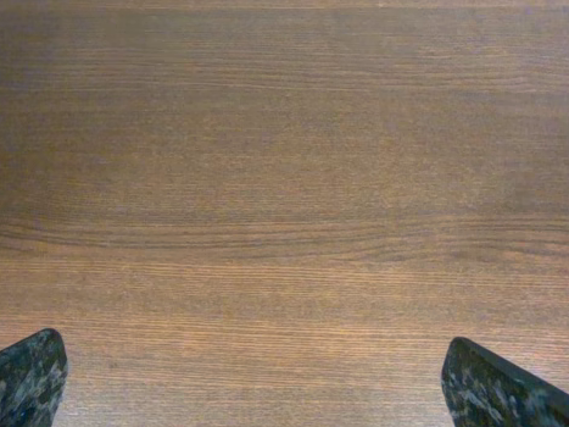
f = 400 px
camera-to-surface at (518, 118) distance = 38.7 centimetres
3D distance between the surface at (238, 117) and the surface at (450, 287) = 24.3 centimetres
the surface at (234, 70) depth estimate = 40.1 centimetres
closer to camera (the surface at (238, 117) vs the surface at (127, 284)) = the surface at (127, 284)
